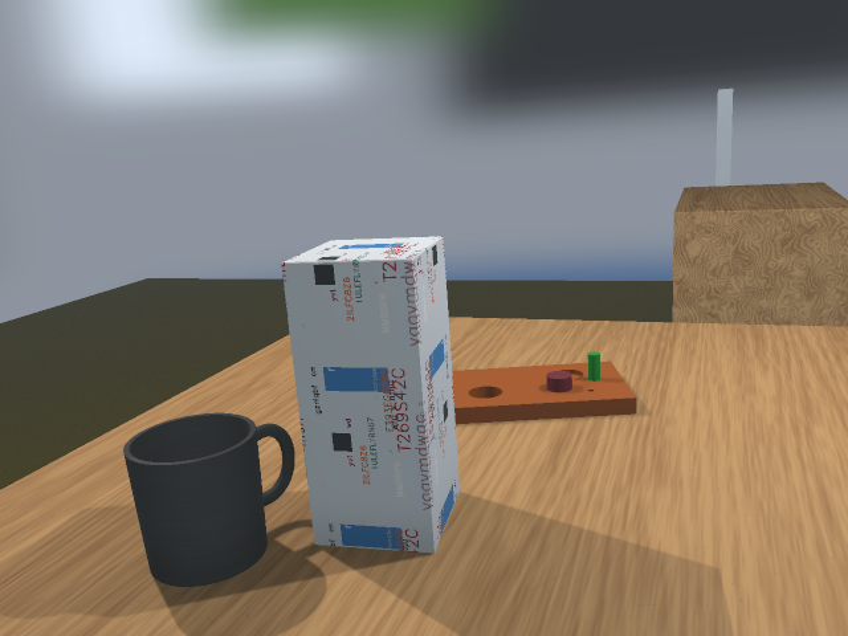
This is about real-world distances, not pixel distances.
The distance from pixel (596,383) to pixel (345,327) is 36.7 cm.
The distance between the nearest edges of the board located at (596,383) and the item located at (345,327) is 13.0 cm.
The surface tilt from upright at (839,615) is 90 deg.
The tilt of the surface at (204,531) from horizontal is 88 deg.
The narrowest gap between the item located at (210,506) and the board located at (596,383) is 18.4 cm.
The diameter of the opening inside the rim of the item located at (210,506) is 8.1 cm.
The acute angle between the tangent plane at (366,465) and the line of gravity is 0 deg.
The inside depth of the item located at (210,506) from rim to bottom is 8.2 cm.
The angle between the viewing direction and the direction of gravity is 76 deg.
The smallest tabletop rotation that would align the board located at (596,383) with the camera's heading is 88 deg.
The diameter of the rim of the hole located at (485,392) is 3.5 cm.
